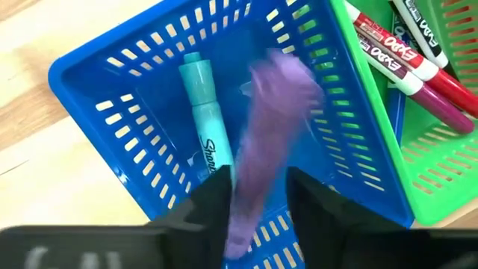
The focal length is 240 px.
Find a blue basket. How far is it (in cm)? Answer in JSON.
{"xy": [134, 89], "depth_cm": 13.8}
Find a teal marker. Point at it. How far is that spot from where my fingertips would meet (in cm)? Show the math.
Where the fingertips would meet: pixel (263, 178), depth: about 11.0 cm
Teal marker: pixel (205, 128), depth: about 13.9 cm
Forward = object depth - fingertip depth = 13.9 - 11.0 = 2.9 cm
Right of the fingertips: about -3.0 cm
Down from the fingertips: about -2.4 cm
Distance = sqrt(forward^2 + right^2 + down^2) = sqrt(2.9^2 + (-3.0)^2 + (-2.4)^2) = 4.8 cm
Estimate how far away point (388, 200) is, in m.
0.134
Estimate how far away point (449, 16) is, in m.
0.157
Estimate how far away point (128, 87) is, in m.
0.133
